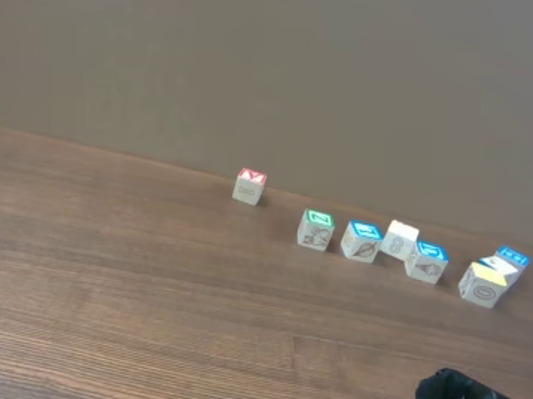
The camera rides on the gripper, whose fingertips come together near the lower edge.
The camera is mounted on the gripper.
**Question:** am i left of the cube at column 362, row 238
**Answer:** Yep.

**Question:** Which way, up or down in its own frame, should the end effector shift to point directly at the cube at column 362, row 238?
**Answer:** Down.

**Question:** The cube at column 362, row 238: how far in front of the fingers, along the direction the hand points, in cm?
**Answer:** 37.0 cm.

